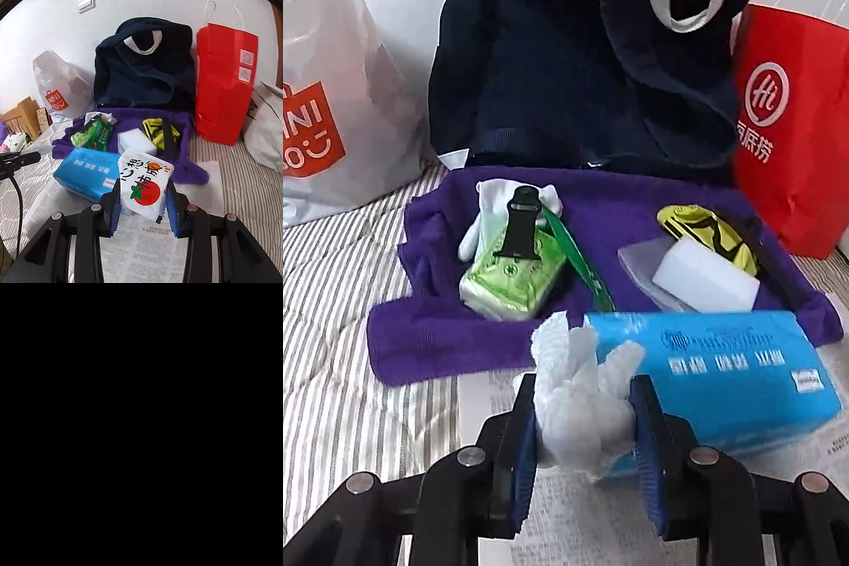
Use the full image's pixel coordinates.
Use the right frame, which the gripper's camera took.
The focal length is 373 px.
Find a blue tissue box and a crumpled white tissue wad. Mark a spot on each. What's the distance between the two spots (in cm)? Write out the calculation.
Blue tissue box: at (719, 373), depth ≈ 19.0 cm
Crumpled white tissue wad: at (576, 397), depth ≈ 10.6 cm
Offset across the image ≈ 7.7 cm
Depth offset = 19.0 - 10.6 = 8.4 cm
Distance = √(offset across the image² + depth offset²) = √(7.7² + 8.4²) = 11.4 cm
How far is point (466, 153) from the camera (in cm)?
37.1
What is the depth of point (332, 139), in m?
0.26
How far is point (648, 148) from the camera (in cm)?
41.9
